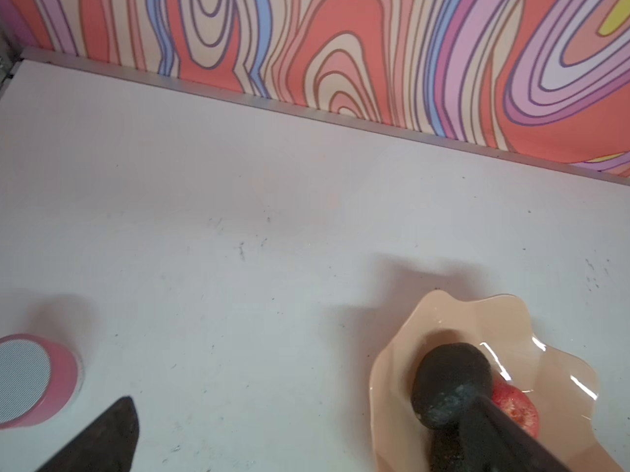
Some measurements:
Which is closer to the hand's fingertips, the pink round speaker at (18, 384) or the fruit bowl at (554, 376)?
The pink round speaker.
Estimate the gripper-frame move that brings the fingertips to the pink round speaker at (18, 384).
Left by 20.4 cm, down by 11.5 cm, forward by 11.1 cm.
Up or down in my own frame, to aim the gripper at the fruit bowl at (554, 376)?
Down.
